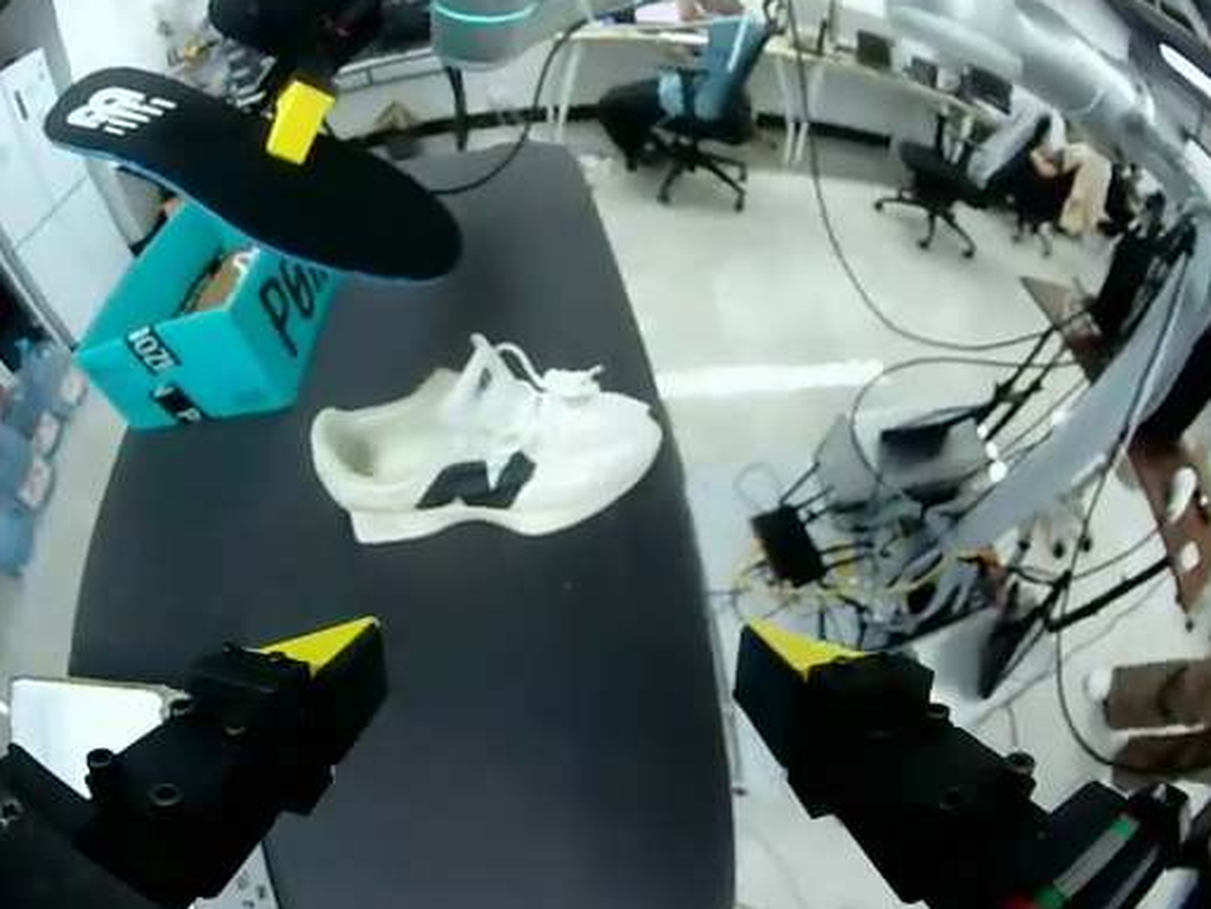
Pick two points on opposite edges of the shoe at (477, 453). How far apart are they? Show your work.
Actual size: about 23.8 cm
Endpoints: (349, 517), (603, 392)
Size in pixels = sqrt((603 - 349)^2 + (517 - 392)^2) = 283 px
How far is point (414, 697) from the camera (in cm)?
34.0
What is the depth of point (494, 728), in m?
0.328
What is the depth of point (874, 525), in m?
0.971
